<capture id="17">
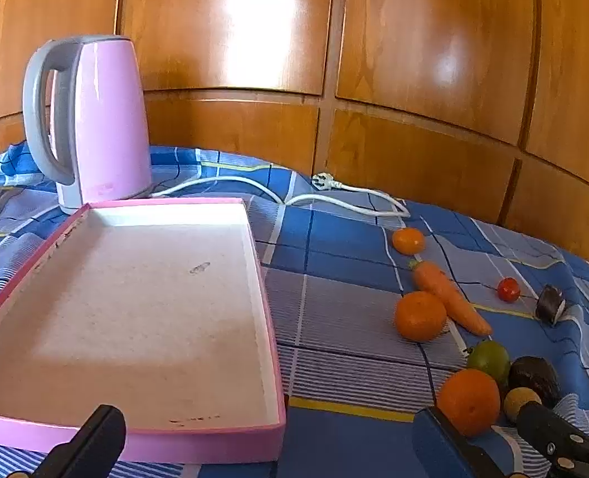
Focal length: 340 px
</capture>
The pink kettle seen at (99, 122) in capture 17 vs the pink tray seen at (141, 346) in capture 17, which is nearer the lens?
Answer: the pink tray
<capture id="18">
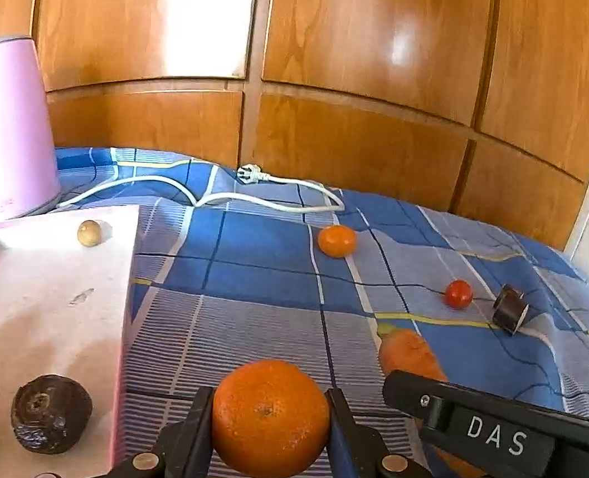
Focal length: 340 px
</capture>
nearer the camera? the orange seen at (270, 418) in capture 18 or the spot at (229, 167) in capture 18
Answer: the orange seen at (270, 418) in capture 18
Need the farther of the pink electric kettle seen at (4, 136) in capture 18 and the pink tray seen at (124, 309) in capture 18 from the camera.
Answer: the pink electric kettle
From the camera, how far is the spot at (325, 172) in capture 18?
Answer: around 564 mm
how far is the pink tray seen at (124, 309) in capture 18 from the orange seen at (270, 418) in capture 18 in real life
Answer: around 124 mm
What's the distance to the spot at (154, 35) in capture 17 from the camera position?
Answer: around 510 mm
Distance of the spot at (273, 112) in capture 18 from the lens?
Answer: around 516 mm
